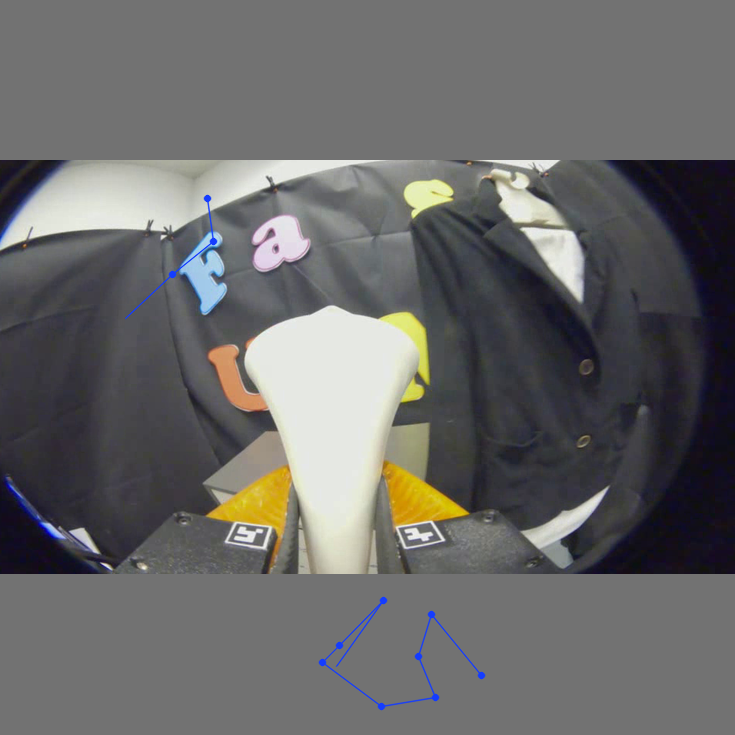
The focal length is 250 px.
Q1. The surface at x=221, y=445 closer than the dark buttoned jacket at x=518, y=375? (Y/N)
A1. N

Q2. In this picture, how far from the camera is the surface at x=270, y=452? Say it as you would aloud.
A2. fifty-six centimetres

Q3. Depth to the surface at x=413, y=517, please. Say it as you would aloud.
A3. eight centimetres

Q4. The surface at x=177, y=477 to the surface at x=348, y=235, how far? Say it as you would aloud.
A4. one hundred eighteen centimetres

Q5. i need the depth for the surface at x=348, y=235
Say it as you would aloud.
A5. sixty-eight centimetres

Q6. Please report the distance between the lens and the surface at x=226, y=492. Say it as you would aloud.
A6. thirty-nine centimetres

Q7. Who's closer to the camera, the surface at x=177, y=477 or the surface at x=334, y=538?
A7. the surface at x=334, y=538

